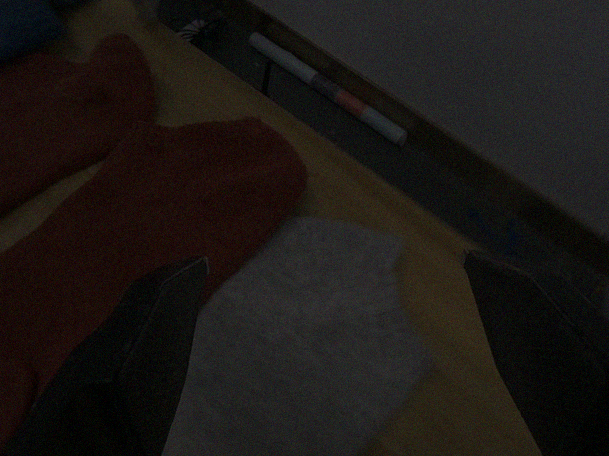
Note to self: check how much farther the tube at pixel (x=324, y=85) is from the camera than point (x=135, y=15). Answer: 85.3 cm
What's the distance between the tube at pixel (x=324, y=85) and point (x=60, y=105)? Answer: 99.0 cm
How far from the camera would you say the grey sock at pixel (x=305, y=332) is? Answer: 15.8 cm
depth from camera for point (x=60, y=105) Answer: 19.8 cm
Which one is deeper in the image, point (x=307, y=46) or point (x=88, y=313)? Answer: point (x=307, y=46)
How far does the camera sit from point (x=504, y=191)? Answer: 103.1 cm
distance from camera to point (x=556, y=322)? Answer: 6.6 cm
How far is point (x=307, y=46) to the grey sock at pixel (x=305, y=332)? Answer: 110.1 cm
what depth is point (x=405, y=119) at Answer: 105.2 cm
